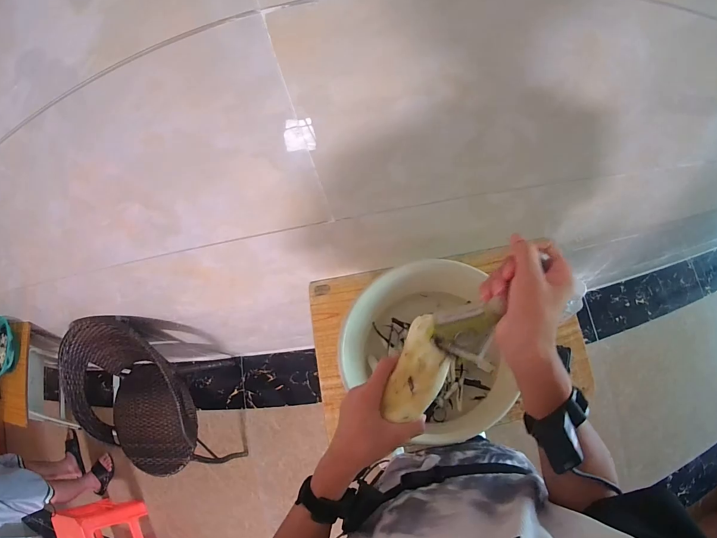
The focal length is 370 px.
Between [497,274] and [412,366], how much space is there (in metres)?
0.136

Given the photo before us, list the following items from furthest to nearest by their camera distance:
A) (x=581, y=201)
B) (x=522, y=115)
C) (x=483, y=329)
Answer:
1. (x=581, y=201)
2. (x=522, y=115)
3. (x=483, y=329)

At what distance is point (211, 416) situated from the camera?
60.75 inches

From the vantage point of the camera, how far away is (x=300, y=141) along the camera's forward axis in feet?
1.459

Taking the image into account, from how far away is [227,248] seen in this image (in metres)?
0.662

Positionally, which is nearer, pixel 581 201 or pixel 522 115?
pixel 522 115

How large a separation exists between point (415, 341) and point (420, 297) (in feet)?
1.233

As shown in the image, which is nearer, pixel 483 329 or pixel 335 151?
pixel 483 329

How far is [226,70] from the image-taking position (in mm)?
329

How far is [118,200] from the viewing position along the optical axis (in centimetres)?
50.2

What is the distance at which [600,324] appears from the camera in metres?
1.475

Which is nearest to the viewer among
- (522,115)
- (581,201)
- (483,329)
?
(483,329)

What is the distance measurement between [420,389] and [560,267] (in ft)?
0.658

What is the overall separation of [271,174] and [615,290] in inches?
70.77

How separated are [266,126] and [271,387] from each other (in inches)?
55.49

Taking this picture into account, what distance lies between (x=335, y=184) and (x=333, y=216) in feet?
0.285

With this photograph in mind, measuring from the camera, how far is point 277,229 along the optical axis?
626mm

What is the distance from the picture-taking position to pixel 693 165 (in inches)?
22.90

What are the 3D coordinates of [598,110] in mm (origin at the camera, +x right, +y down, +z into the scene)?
(355, -233, 422)

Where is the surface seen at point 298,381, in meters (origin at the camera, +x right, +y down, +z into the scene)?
(-0.275, 0.505, 1.580)

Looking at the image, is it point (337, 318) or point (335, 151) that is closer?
point (335, 151)

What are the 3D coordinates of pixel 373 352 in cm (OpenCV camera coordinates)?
(2.9, 18.0, 78.1)

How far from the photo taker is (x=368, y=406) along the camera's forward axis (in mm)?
399
